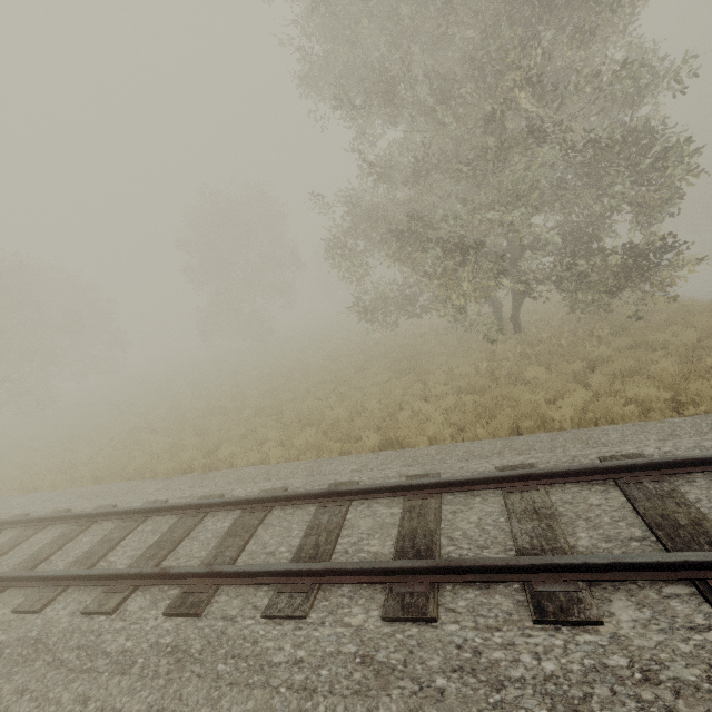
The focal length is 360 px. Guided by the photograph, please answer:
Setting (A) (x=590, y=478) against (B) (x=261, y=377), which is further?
(B) (x=261, y=377)

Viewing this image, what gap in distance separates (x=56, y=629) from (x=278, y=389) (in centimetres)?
1221

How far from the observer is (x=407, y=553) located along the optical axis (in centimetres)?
425

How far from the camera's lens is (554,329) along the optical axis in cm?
1242

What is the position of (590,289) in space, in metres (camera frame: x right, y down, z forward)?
(6.73, -1.90, 10.23)

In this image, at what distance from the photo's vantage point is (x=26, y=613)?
506cm

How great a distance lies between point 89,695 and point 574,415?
818cm

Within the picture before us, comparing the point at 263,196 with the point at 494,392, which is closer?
the point at 494,392

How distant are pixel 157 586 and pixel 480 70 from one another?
11.9 m

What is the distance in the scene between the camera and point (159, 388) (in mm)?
25984

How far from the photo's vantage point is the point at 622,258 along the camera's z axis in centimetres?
1014

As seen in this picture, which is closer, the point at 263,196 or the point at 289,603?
the point at 289,603

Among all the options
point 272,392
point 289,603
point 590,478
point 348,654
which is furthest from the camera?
point 272,392

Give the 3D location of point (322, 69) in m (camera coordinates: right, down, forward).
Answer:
(-1.13, -9.56, 11.88)

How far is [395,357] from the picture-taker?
15703 millimetres

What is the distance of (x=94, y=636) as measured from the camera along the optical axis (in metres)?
4.36

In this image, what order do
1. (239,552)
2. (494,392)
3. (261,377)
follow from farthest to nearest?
(261,377) > (494,392) > (239,552)

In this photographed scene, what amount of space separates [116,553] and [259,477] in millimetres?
2659

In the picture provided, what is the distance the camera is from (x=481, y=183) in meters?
10.4

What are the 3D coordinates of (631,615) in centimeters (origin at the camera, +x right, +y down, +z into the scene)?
(234, 221, 303)

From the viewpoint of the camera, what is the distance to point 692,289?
1598 centimetres

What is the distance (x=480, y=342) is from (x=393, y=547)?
11.5 m

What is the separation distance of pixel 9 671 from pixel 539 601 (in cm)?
621
